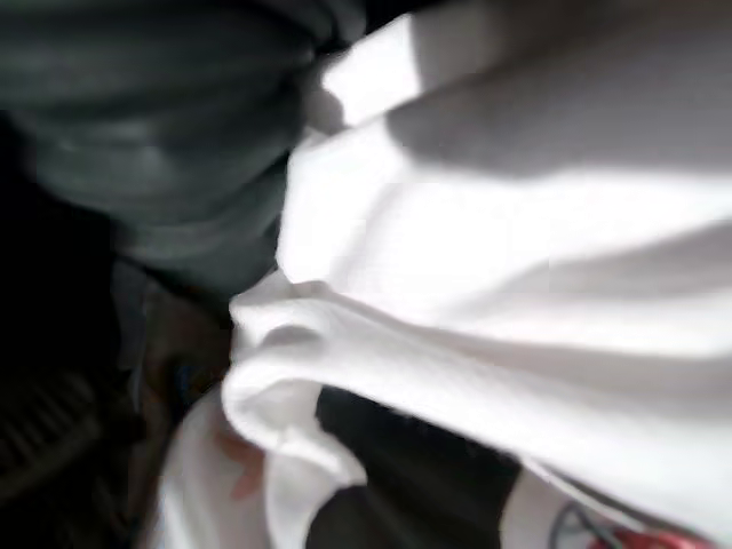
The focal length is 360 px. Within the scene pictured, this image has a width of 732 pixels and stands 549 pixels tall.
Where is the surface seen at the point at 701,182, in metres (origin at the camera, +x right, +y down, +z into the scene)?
(0.064, -0.020, 0.064)

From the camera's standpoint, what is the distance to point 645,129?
68mm

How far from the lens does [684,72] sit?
0.217ft

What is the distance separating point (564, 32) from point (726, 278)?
5.9 cm

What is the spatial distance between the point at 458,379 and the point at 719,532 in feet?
0.177

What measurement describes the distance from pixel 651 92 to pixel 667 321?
0.044 m

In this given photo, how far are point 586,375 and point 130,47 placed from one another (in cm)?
10.6

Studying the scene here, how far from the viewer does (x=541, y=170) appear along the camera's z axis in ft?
0.235

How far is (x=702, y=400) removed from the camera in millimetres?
64

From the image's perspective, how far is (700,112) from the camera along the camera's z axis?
6.5cm

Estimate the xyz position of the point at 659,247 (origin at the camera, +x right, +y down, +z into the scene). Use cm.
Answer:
(6.0, -0.9, 7.0)

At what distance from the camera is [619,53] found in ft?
0.234

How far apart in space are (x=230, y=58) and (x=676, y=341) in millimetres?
102

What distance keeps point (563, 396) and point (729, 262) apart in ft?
0.124

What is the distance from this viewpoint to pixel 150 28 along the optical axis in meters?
0.064

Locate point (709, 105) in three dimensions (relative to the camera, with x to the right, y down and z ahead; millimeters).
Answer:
(66, -34, 65)

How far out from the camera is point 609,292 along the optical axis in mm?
73

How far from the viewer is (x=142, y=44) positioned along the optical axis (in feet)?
0.212
